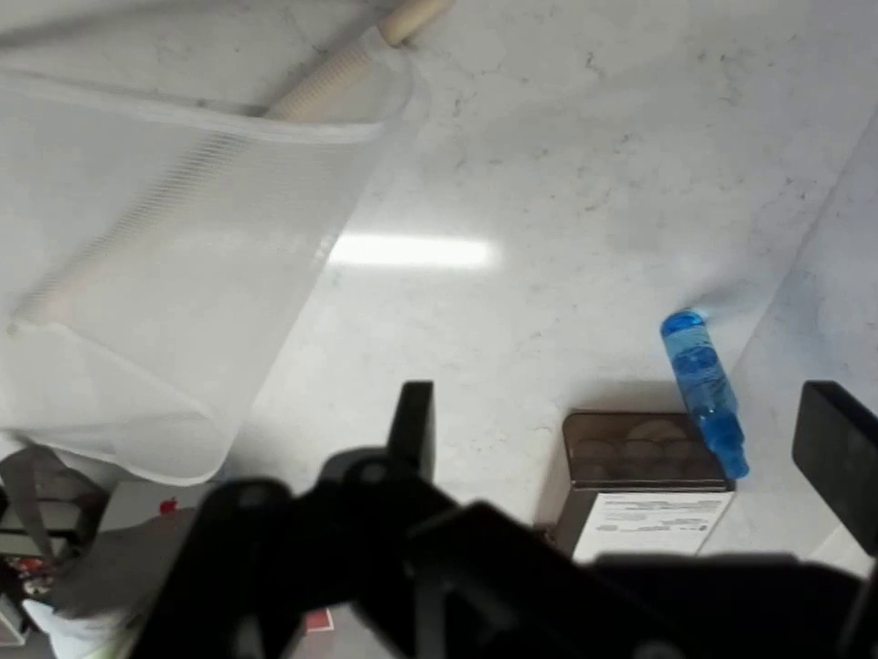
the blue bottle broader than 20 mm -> yes
